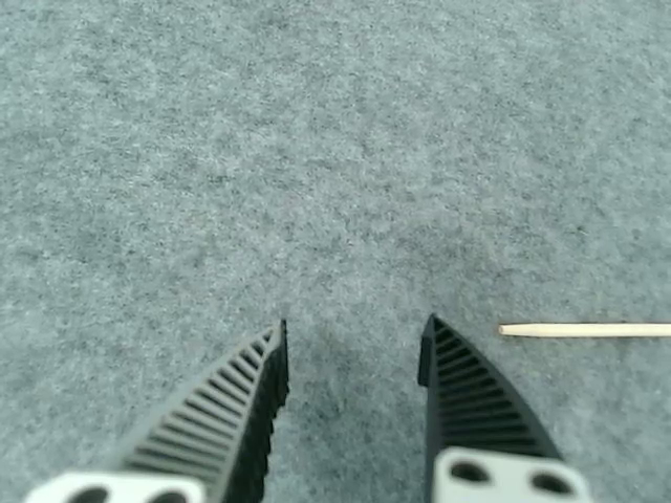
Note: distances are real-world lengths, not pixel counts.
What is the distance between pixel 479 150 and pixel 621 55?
3.92 inches

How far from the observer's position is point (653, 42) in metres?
0.240

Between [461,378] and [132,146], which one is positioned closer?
[461,378]

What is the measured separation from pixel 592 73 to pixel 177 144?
19.3 centimetres

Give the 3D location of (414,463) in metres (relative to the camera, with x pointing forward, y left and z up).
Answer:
(0.156, -0.027, -0.069)

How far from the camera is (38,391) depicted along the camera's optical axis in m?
0.150

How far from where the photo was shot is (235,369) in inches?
4.26

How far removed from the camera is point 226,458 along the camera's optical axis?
3.16 inches

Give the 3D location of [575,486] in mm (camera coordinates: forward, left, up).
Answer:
(70, -36, -34)

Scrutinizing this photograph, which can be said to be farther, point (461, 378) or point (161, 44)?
point (161, 44)

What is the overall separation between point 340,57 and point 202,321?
0.425ft

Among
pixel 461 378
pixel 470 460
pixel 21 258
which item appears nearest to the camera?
pixel 470 460

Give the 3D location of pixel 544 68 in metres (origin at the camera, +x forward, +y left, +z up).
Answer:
(0.224, -0.099, 0.087)

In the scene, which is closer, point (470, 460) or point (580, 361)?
point (470, 460)

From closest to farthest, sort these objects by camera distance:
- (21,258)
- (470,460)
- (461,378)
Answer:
(470,460), (461,378), (21,258)

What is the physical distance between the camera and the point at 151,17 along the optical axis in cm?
20.5

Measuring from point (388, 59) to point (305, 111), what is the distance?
0.048 meters

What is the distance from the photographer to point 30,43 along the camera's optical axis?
7.62 inches

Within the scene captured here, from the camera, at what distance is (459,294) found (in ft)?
0.585

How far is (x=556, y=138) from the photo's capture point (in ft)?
0.688

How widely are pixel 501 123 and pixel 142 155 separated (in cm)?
15.1

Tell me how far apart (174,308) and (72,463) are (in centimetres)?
5.5

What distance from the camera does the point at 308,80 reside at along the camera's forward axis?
20.4 cm
